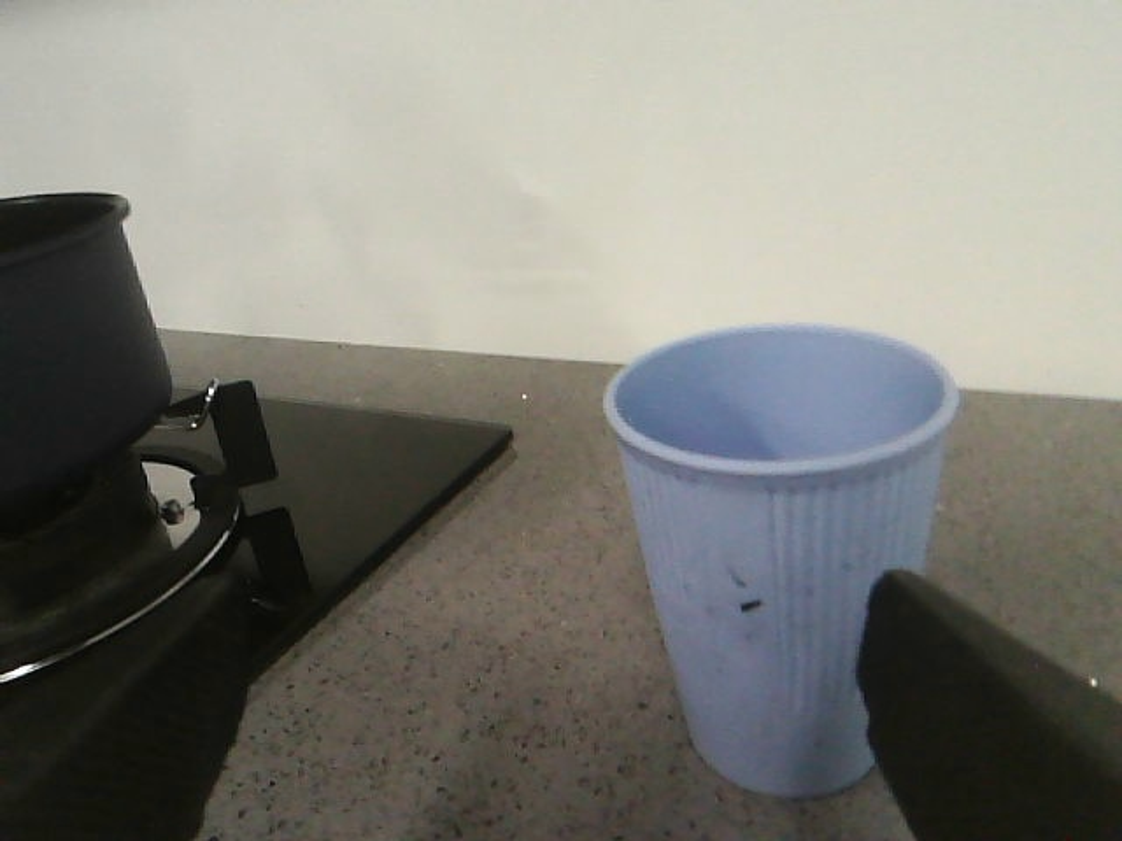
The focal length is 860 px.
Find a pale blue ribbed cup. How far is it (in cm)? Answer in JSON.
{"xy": [781, 445], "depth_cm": 25.1}
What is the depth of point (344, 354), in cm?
59.1
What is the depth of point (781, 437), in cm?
25.0
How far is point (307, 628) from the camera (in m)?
0.320
